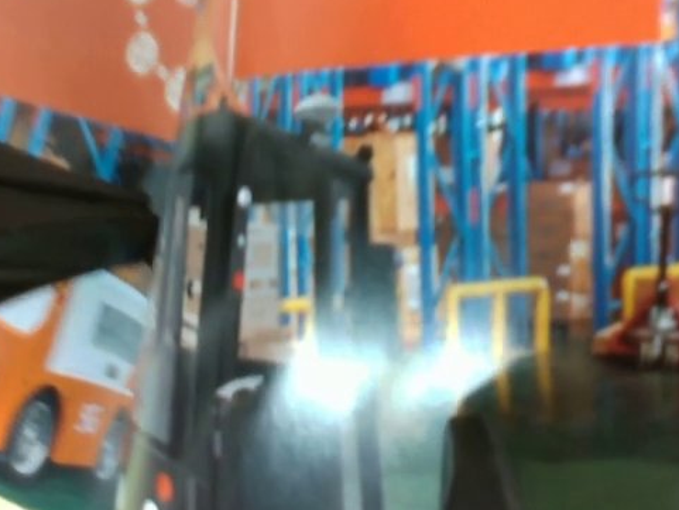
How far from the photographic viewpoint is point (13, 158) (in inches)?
10.07

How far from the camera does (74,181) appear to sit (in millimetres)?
262

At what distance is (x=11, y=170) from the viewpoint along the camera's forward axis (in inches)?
9.93

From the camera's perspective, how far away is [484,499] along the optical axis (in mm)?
92

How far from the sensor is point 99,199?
26.7 centimetres

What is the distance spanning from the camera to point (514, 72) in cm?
23.7

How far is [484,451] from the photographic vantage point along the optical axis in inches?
4.07

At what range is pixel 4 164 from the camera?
0.827 feet
